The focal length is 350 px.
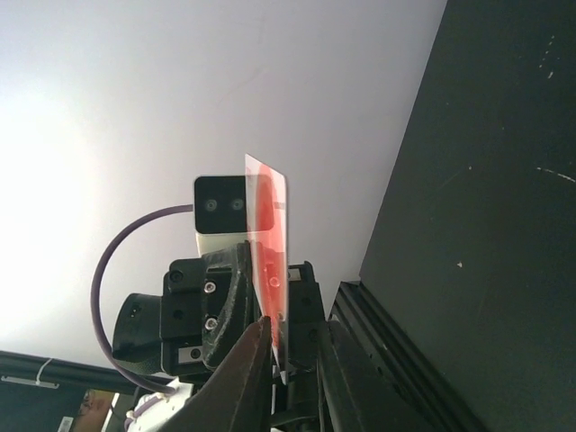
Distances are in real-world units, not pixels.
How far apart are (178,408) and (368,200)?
0.480 meters

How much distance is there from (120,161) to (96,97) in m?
0.112

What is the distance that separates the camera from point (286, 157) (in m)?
0.652

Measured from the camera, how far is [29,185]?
24.04 inches

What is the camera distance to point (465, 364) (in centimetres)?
33.6

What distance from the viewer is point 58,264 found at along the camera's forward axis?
25.35 inches

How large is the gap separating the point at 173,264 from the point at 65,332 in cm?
60.6

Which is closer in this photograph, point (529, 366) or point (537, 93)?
point (529, 366)

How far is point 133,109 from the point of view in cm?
60.5

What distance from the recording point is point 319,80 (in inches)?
24.77

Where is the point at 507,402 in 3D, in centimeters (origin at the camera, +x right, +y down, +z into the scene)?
(18.1, 15.1, 28.3)

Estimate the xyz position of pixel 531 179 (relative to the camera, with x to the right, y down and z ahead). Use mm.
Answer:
(223, -34, 314)

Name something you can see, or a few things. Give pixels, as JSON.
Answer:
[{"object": "blotched card", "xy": [267, 226]}]

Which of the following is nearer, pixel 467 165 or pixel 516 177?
pixel 516 177

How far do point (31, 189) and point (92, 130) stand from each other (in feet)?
0.497

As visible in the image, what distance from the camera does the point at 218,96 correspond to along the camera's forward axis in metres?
0.617

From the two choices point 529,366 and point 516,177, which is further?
point 516,177

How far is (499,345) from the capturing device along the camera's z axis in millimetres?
303
